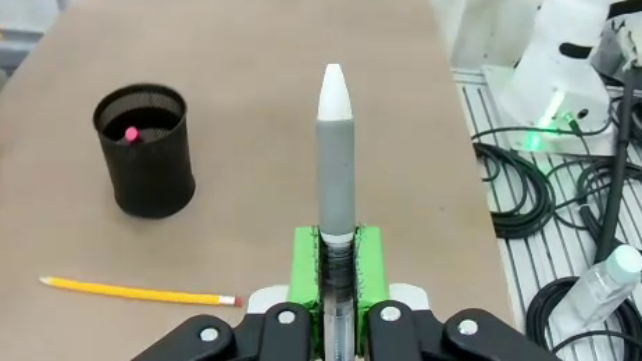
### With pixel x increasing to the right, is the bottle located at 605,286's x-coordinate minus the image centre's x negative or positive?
Positive.

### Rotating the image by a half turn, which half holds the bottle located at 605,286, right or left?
Left.

